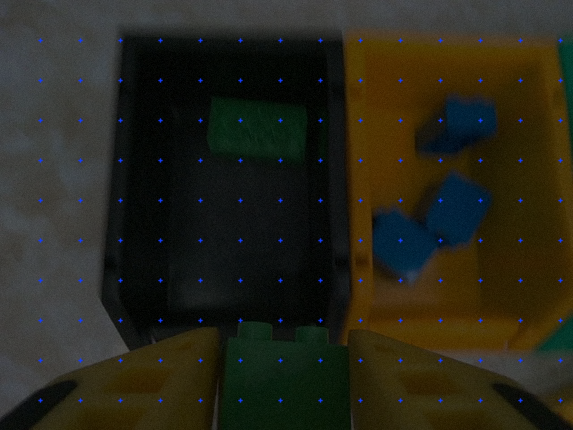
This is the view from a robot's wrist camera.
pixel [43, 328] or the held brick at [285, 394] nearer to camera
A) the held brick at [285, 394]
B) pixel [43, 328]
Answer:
A)
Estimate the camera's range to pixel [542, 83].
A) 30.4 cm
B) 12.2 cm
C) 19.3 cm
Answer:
C)
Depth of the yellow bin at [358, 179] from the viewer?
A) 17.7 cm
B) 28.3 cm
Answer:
A)
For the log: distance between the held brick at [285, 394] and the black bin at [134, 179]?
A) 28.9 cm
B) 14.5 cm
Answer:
B)
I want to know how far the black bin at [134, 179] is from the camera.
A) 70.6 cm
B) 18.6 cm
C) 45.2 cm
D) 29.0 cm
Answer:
B)
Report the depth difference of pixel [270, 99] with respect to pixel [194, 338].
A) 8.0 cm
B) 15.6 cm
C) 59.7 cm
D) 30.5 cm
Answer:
B)
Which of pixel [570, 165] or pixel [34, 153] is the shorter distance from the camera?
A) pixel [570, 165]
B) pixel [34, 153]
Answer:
A)
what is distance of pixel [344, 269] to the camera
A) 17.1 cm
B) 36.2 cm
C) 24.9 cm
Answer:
A)
